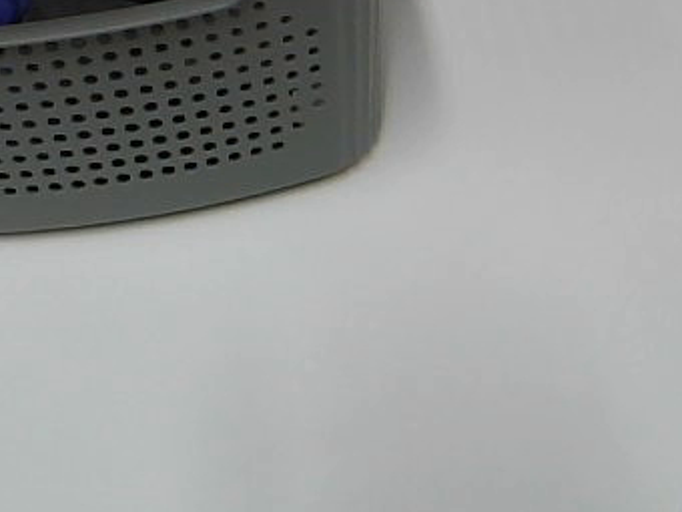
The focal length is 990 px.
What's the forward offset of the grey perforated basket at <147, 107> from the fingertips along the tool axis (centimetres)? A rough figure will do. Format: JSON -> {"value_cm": 31}
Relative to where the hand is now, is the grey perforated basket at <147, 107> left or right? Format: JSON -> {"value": "left"}
